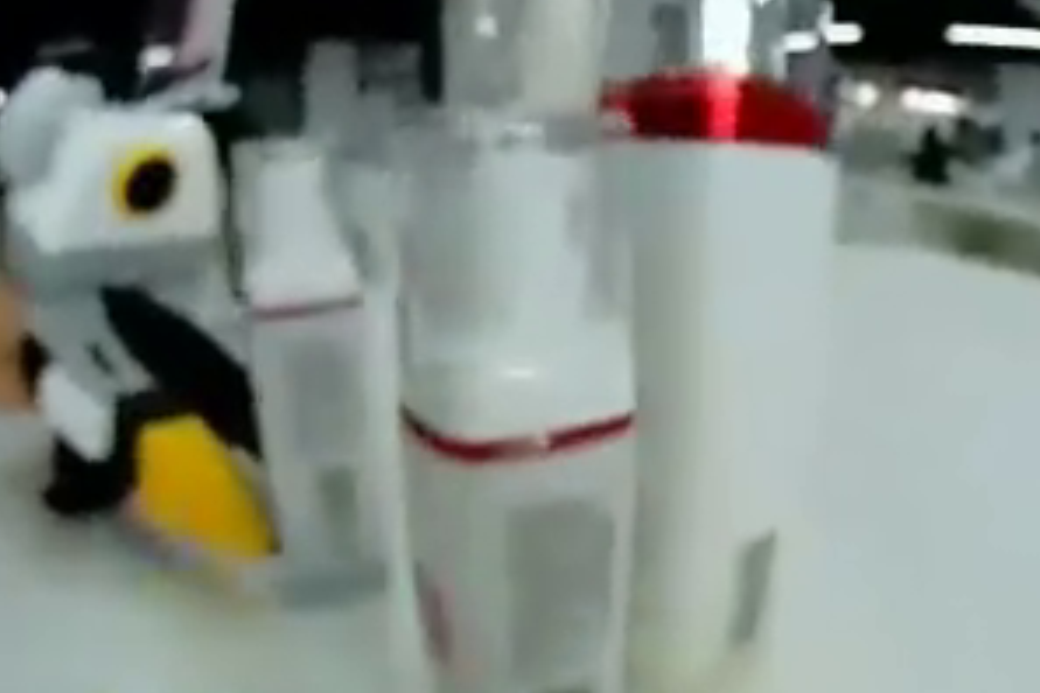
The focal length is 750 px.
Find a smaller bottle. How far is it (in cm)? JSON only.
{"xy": [520, 344], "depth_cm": 8.7}
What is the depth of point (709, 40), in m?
0.11
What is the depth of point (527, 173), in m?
0.08
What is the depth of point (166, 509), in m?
0.20
